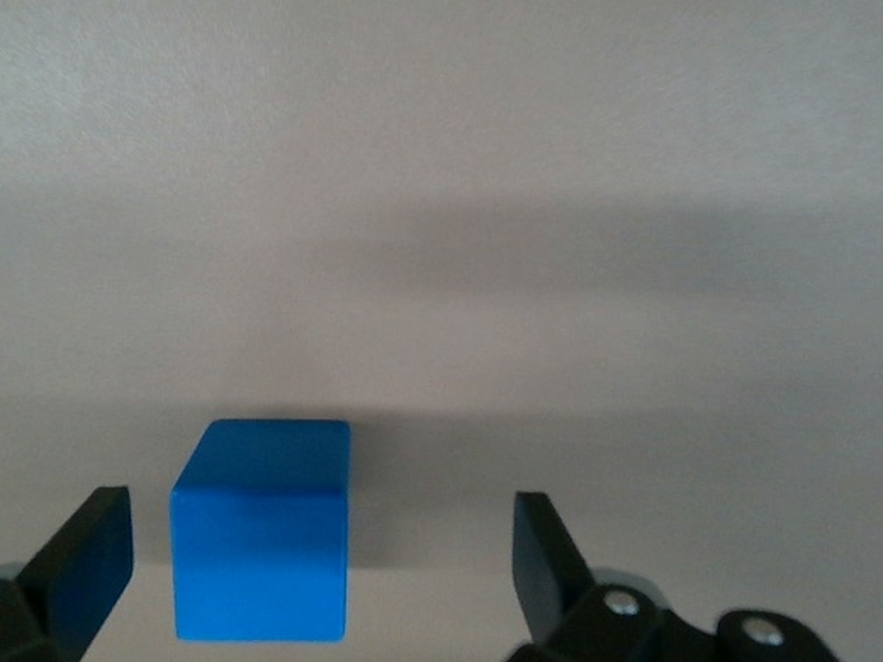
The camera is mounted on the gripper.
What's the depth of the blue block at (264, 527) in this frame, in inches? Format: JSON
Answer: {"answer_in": 7.0}
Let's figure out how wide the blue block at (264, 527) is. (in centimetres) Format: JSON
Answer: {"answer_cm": 4.8}
